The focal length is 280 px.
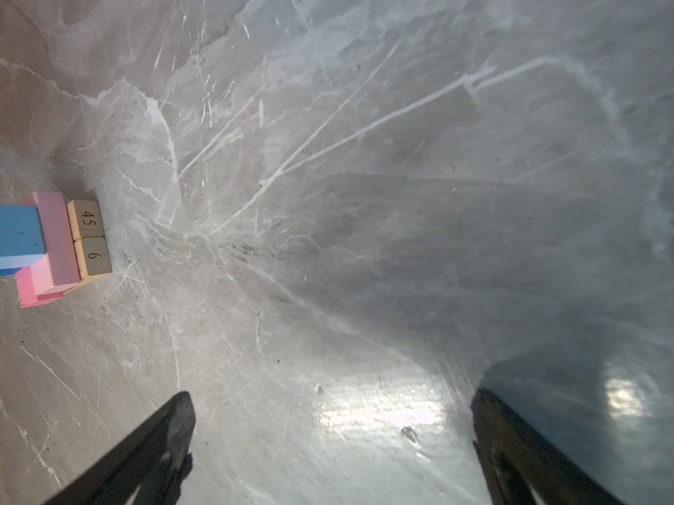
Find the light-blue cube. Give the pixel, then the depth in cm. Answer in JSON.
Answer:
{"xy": [3, 236], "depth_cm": 16.0}

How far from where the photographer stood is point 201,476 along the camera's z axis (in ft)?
0.561

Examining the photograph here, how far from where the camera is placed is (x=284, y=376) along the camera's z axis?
0.448 ft

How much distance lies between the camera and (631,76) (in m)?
0.075

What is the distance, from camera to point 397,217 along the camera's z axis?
0.106 meters

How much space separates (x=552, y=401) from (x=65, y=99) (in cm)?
33.6

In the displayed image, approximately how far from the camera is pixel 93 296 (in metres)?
0.213

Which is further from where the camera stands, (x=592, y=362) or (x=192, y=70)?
(x=192, y=70)

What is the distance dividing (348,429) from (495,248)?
0.299ft

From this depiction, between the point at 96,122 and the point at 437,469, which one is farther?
the point at 96,122

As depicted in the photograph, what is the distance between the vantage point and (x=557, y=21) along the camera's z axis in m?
0.081

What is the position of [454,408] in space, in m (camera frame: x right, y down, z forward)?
(0.042, 0.052, 0.103)

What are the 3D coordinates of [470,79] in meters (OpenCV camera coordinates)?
(0.043, -0.053, 0.092)

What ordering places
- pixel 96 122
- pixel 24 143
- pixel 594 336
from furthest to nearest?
pixel 24 143, pixel 96 122, pixel 594 336

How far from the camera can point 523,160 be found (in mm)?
87

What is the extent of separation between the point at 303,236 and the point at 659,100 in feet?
0.379

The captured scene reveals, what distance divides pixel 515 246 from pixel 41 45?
358mm

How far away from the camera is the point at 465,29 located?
91 millimetres
